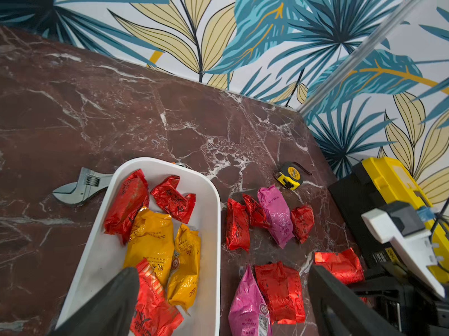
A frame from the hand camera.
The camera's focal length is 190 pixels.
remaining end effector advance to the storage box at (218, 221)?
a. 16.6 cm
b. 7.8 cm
a
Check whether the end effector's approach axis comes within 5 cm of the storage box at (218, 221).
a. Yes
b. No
b
